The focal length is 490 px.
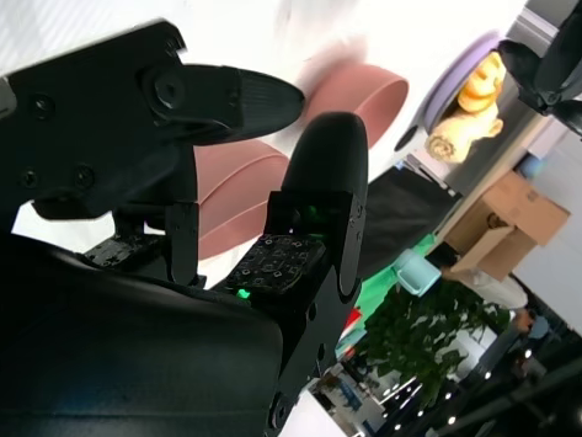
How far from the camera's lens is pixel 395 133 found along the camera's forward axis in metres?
0.741

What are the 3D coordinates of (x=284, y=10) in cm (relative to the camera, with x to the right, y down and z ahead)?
(-0.5, -15.4, 35.5)

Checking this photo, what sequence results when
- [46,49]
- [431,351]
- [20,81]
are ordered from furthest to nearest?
[431,351] → [46,49] → [20,81]

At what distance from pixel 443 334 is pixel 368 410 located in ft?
4.184

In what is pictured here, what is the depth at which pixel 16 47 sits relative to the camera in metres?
0.225

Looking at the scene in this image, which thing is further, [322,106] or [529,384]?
[529,384]

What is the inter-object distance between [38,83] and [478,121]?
782 millimetres

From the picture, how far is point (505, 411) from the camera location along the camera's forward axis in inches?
182.07

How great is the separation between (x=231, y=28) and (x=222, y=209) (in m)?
0.126

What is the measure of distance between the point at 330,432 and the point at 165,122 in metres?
1.998

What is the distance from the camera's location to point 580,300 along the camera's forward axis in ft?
7.130

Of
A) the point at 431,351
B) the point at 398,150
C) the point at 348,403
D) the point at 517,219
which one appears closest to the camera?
the point at 398,150

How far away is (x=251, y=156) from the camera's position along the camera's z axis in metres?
0.366

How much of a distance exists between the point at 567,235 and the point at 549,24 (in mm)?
914

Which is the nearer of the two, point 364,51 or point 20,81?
point 20,81

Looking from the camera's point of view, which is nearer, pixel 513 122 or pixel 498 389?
pixel 513 122

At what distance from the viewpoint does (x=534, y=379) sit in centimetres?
461.8

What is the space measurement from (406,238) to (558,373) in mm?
4275

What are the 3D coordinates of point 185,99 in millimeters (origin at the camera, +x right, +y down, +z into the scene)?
(-20, -22, 89)

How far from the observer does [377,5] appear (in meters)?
0.452

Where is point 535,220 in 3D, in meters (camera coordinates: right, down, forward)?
(0.978, 0.009, 1.923)

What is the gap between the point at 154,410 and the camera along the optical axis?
0.065 metres

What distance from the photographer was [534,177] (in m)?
2.063
